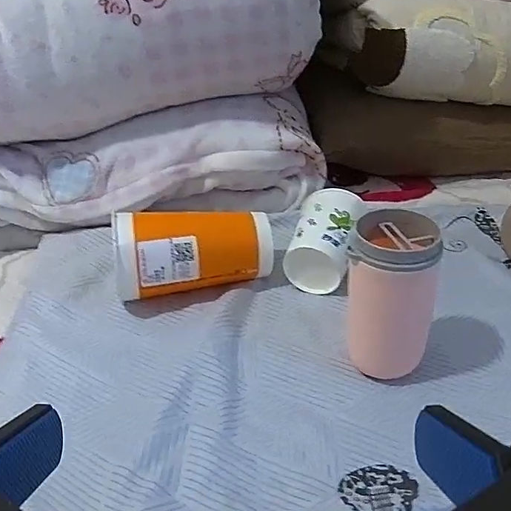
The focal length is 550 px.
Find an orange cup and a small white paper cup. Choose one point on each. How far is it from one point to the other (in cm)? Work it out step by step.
Orange cup: at (193, 255), depth ≈ 47.4 cm
Small white paper cup: at (323, 250), depth ≈ 47.0 cm
Difference in the image plane ≈ 11.1 cm
Depth difference = 47.4 - 47.0 = 0.4 cm
Total distance = √(difference in the image plane² + depth difference²) = √(11.1² + 0.4²) = 11.1 cm
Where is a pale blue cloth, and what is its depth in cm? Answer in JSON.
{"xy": [226, 387], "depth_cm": 40.4}
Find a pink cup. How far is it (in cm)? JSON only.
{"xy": [391, 298], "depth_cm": 35.3}
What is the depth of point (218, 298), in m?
0.497
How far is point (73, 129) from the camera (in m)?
0.587
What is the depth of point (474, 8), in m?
0.610
